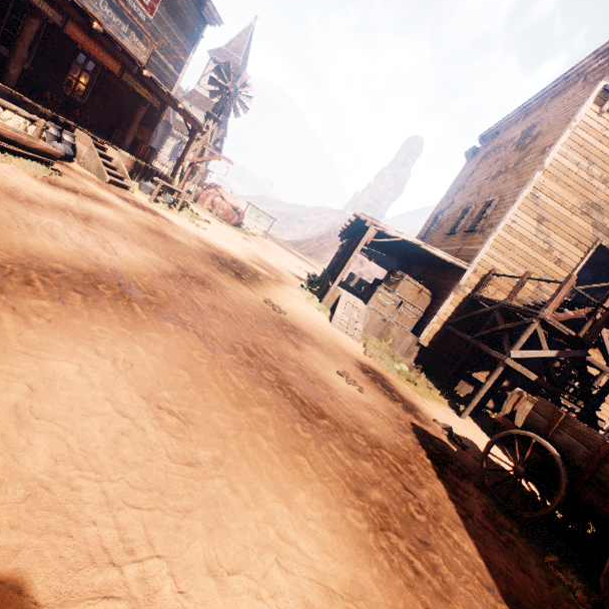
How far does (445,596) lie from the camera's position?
8.01ft

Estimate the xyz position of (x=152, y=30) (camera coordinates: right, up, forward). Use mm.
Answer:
(-5869, 10596, 12467)

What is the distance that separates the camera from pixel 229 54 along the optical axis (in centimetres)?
3494

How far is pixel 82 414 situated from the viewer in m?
2.08

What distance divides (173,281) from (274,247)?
24280mm

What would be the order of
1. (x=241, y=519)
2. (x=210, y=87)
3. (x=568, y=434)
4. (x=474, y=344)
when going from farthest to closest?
(x=210, y=87)
(x=474, y=344)
(x=568, y=434)
(x=241, y=519)

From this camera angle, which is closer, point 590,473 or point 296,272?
point 590,473

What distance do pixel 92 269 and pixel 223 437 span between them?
291 cm

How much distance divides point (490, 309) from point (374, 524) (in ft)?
29.7

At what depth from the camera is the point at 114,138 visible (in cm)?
1265

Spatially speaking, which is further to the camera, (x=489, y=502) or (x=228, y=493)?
(x=489, y=502)

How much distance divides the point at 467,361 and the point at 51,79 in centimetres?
1742

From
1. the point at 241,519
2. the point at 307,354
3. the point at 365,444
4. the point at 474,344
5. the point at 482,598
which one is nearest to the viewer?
the point at 241,519

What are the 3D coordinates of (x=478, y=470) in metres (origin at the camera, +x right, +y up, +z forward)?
(3.01, -2.87, 5.53)

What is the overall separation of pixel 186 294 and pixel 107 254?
1251 millimetres

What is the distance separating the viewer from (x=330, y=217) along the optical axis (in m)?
76.0

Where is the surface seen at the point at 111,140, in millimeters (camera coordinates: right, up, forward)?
(-7543, 6403, 12598)

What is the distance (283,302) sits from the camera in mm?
9041

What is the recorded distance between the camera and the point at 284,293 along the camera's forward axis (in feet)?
34.4

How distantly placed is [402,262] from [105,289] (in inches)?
761

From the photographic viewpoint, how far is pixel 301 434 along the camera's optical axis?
3.36 metres

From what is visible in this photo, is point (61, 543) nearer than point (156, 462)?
Yes

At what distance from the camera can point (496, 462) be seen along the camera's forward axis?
665 centimetres
